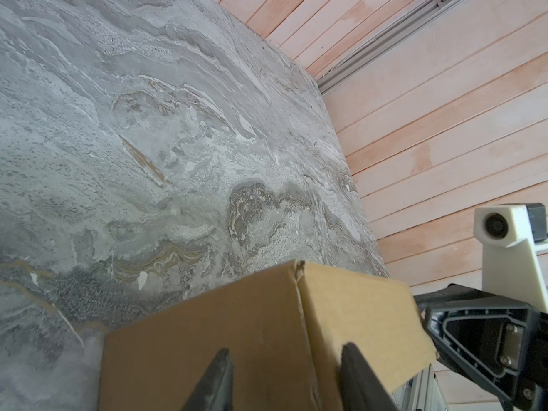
Query: What planar move lines the claw up with the cardboard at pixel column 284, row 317, no forward motion? Reply in plain English.
Result: 0.1 cm left and 0.8 cm up, roughly.
Query: So how far away from us is the cardboard in this picture? Reply in plain English.
Result: Roughly 10.0 cm from the viewpoint.
